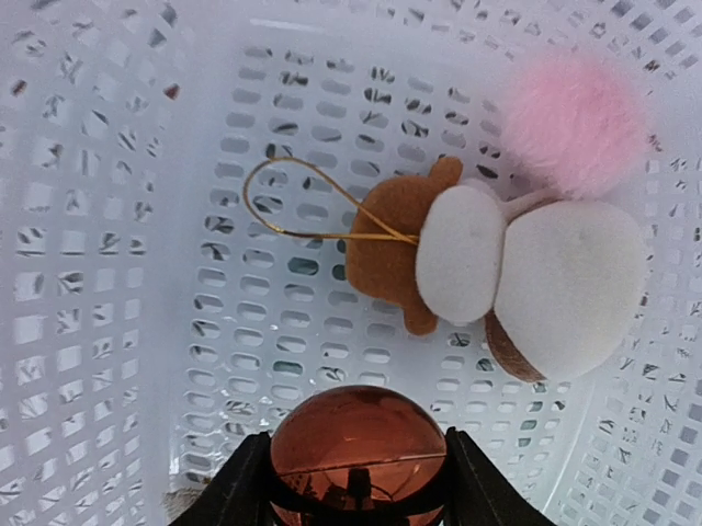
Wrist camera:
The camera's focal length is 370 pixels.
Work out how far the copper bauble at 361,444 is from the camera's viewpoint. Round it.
7cm
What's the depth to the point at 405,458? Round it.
7cm
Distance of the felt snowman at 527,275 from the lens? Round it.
12cm
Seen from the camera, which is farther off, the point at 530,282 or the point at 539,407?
the point at 539,407
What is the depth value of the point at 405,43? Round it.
12cm
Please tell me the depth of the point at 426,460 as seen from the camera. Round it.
7cm
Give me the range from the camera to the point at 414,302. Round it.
12cm
